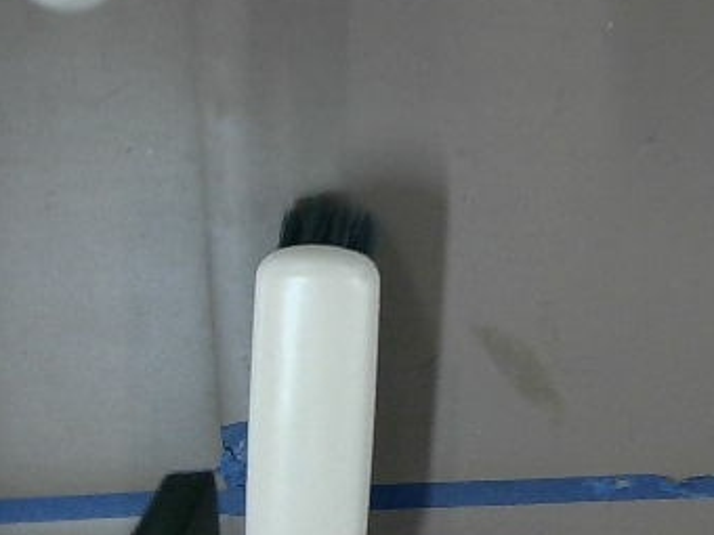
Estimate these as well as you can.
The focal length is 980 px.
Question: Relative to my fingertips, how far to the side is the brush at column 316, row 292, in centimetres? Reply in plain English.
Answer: Roughly 5.1 centimetres to the left.

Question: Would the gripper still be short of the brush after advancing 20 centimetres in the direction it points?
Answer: no

